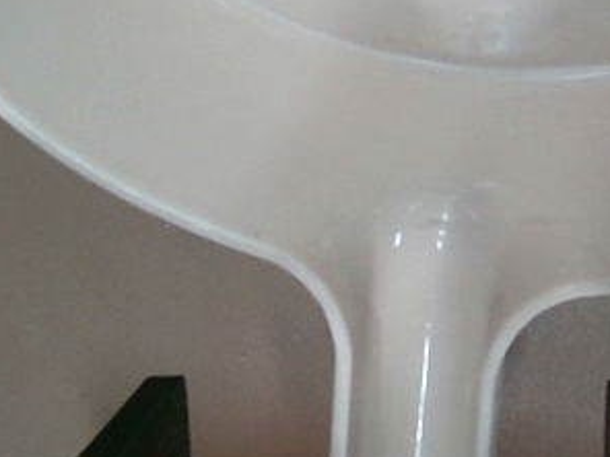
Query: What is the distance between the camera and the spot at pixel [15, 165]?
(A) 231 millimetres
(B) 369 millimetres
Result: A
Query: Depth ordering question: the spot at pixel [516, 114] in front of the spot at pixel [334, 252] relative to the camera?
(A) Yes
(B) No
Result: B
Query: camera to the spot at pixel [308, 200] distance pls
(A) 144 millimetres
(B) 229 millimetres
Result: A
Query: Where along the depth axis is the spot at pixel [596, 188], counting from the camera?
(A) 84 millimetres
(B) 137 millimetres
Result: B
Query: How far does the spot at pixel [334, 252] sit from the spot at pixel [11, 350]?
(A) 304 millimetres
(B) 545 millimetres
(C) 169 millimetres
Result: C
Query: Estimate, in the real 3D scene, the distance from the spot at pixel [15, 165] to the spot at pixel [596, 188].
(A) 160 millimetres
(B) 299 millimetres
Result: A
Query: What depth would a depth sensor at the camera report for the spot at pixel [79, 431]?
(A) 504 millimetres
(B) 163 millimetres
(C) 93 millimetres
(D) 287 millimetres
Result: D
